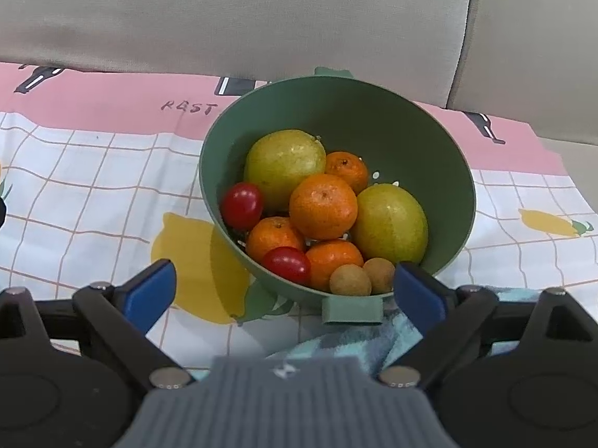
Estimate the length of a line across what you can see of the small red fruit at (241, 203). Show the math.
Actual size: about 3.6 cm
Opposite edges: (236, 230), (246, 183)
Size in the image = sqrt((246 - 236)^2 + (230 - 183)^2) = 48 px
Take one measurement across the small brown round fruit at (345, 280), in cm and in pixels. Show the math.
Actual size: about 2.6 cm
Opposite edges: (329, 280), (369, 280)
Size in the image = 369 - 329 = 40 px
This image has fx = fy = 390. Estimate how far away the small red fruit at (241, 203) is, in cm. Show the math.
Depth = focal length * actual size / size in the image = 390 * 3.6 / 48 = 29.2 cm
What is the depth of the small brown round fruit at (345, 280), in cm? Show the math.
Depth = focal length * actual size / size in the image = 390 * 2.6 / 40 = 25.4 cm
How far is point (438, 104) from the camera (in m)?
0.504
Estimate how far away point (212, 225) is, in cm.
31.9
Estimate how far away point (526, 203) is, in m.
0.361
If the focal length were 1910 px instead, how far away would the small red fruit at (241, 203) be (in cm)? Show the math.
Depth = focal length * actual size / size in the image = 1910 * 3.6 / 48 = 143.2 cm
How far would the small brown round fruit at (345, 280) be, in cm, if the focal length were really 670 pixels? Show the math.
Depth = focal length * actual size / size in the image = 670 * 2.6 / 40 = 43.5 cm
